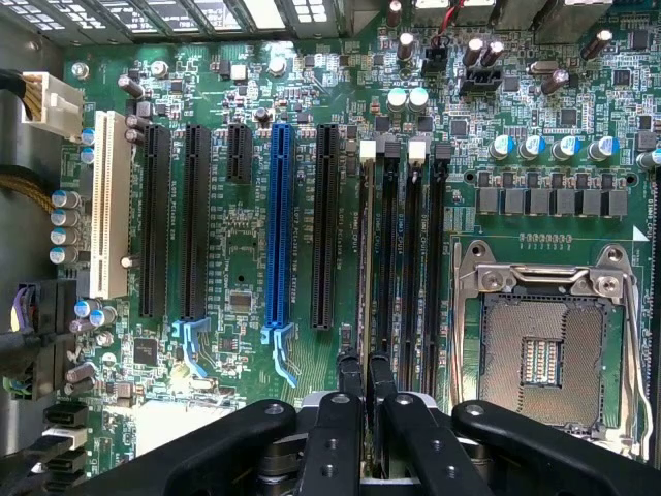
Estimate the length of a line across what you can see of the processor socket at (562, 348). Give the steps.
Actual size ~ 7.6 cm
Opposite edges: (449, 345), (637, 351)
Size in pixels = sqrt((637 - 449)**2 + (351 - 345)**2) = 188 px
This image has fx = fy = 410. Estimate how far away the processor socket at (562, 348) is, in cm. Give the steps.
Depth = focal length * actual size / size in pixels = 410 * 7.6 / 188 = 16.6 cm
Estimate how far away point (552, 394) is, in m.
0.17
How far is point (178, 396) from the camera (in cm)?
19.6
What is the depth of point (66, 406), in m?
0.20
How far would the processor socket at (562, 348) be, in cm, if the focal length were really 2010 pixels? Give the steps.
Depth = focal length * actual size / size in pixels = 2010 * 7.6 / 188 = 81.3 cm
